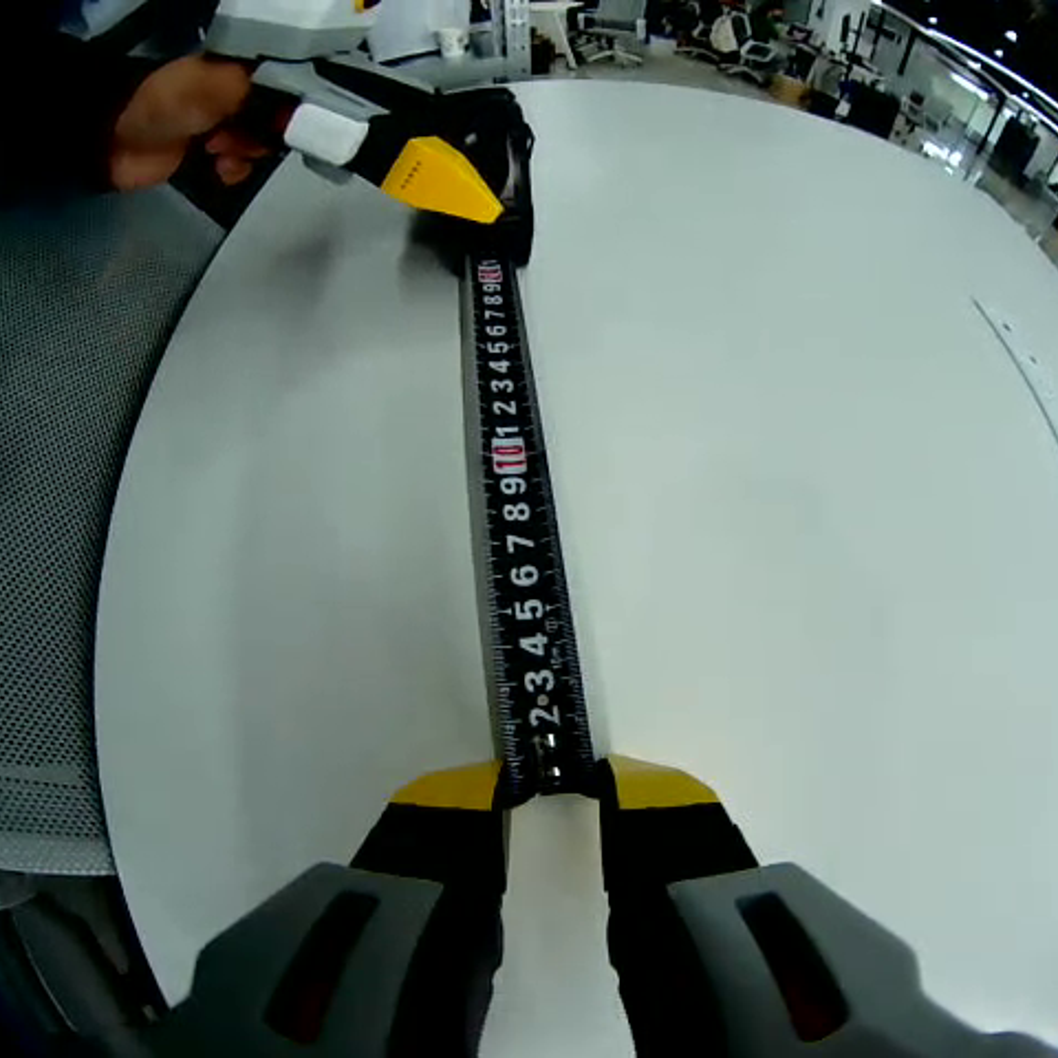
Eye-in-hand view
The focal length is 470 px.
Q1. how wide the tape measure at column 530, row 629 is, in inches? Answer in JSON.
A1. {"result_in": 0.9}

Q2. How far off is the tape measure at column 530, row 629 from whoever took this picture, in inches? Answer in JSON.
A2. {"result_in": 4.9}

